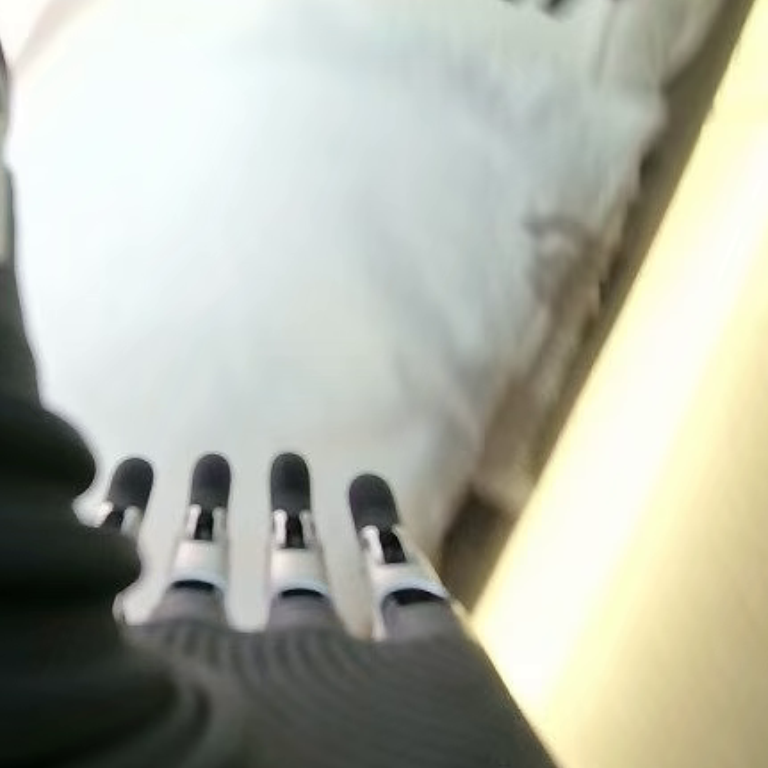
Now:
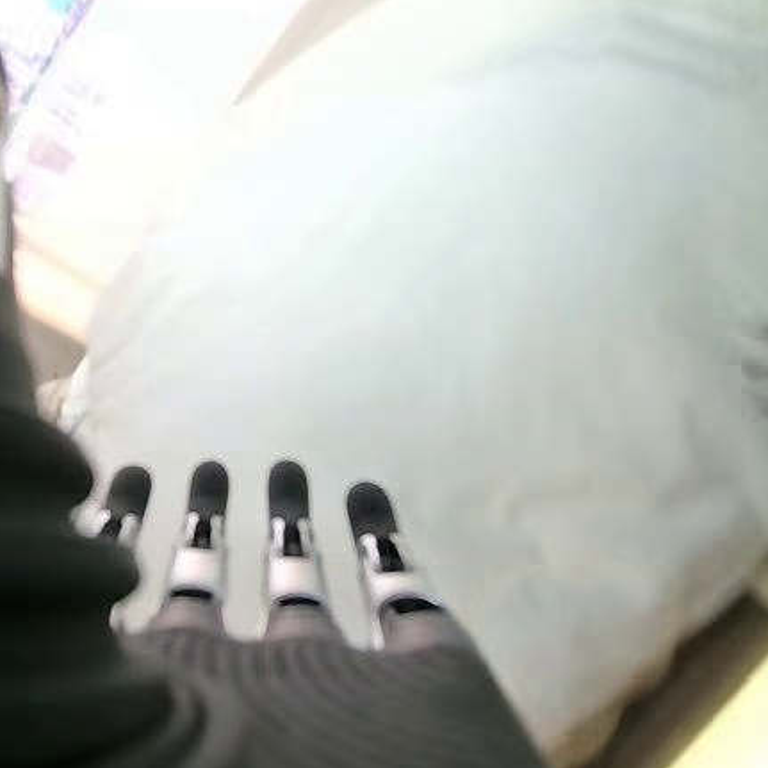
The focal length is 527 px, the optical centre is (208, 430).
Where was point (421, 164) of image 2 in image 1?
[159, 173]
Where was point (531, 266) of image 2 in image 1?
[263, 264]
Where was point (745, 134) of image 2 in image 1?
[416, 120]
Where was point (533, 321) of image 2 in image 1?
[273, 314]
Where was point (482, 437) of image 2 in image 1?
[252, 427]
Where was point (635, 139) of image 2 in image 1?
[326, 137]
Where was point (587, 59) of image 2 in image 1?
[276, 65]
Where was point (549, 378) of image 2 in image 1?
[294, 364]
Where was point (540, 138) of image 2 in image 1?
[251, 142]
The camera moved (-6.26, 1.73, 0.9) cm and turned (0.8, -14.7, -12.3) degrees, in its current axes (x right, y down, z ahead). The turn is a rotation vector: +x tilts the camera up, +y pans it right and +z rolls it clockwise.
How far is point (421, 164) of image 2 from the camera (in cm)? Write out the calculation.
In image 1: (159, 173)
Lens distortion: small
Without the rotation = (159, 173) rotated by (-0.8, 14.7, 12.3) degrees = (350, 186)
Disparity in x = 350 − 421 = -71 px
Pixels from centre = 350 − 208 = 142 px
Depth = (focal length × move right − pixels from centre × move ahead) ÷ disparity = (527 × (-6.26) − 142 × 0.9) ÷ (-71) = (-3299.02 − 127.8) ÷ (-71) = -3426.82 ÷ (-71) = 48.3 cm
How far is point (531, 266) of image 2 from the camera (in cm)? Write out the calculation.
In image 1: (263, 264)
Lens distortion: small
Without the rotation = (263, 264) rotated by (-0.8, 14.7, 12.3) degrees = (442, 292)
Disparity in x = 442 − 531 = -89 px
Pixels from centre = 442 − 208 = 234 px
Depth = (focal length × move right − pixels from centre × move ahead) ÷ disparity = (527 × (-6.26) − 234 × 0.9) ÷ (-89) = (-3299.02 − 210.6) ÷ (-89) = -3509.62 ÷ (-89) = 39.4 cm
